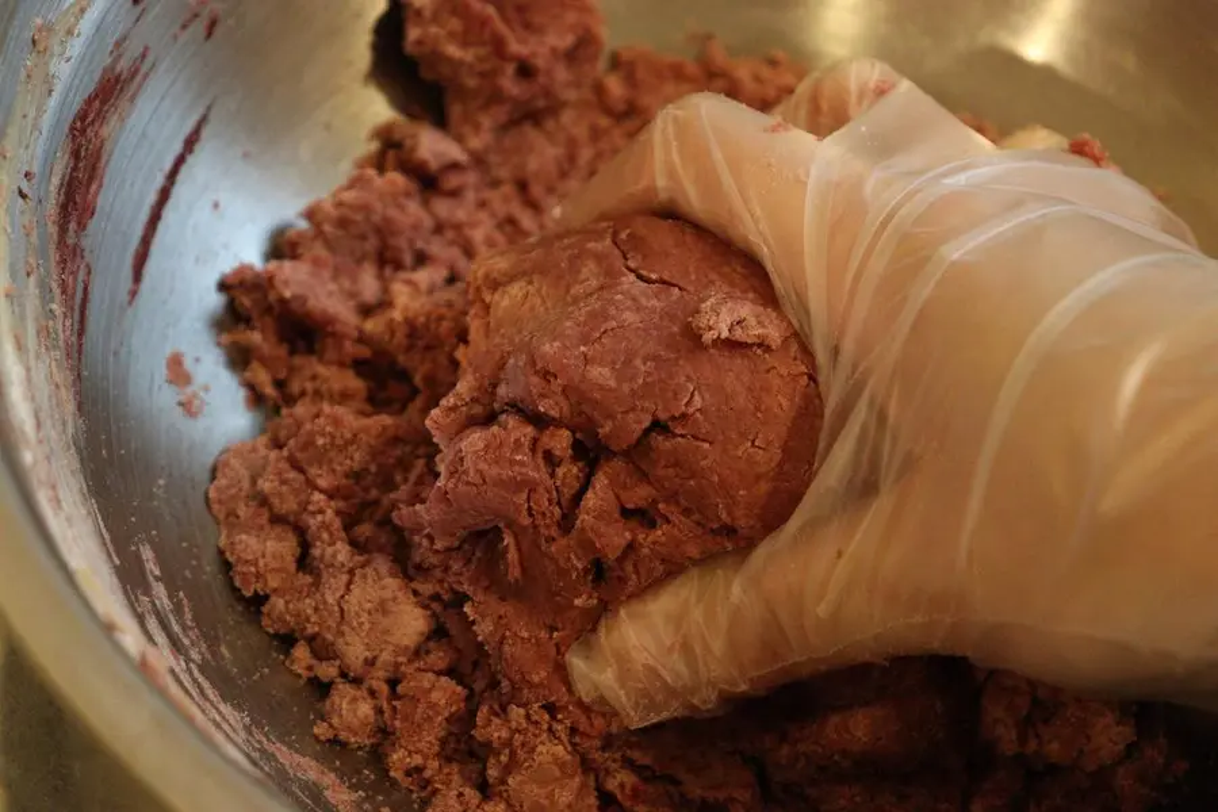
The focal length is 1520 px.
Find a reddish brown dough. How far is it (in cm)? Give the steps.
Pixel: (612, 432)
Edge pixels: (482, 639), (726, 245)
Size in the image = sqrt((726 - 482)^2 + (639 - 245)^2) = 463 px
Actual size ≈ 8.5 cm
Depth = focal length * actual size / size in the image = 1520 * 8.5 / 463 = 27.9 cm
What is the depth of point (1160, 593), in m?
0.240
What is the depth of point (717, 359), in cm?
27.3
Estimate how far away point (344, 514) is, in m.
0.311
